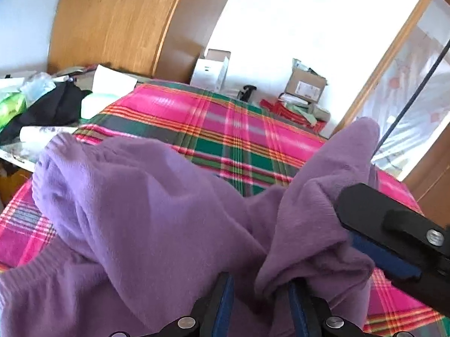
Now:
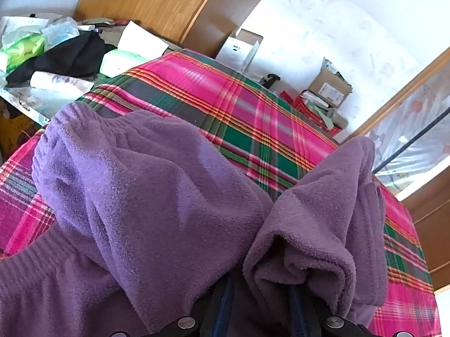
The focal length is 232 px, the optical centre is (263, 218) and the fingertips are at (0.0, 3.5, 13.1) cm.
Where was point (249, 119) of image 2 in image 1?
[219, 128]
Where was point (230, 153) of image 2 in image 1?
[202, 160]
